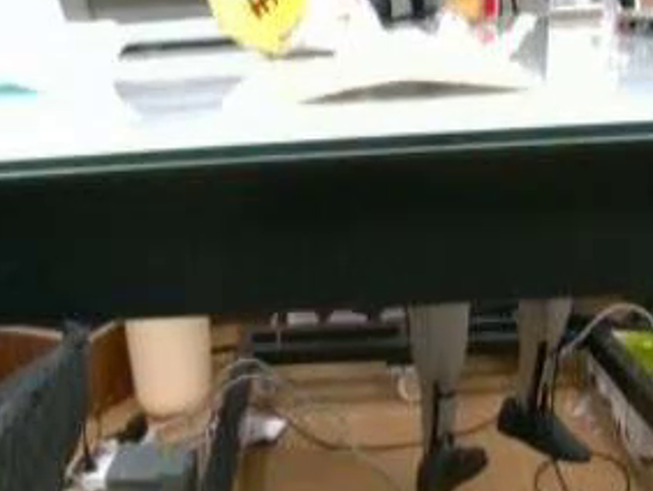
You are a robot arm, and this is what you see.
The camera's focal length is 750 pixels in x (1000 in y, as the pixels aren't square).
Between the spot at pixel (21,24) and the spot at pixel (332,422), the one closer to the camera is the spot at pixel (21,24).
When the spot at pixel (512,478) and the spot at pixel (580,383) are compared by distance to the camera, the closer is the spot at pixel (512,478).
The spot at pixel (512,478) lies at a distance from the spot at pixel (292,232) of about 159.3 cm.
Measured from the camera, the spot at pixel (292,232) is 25.7 cm away.
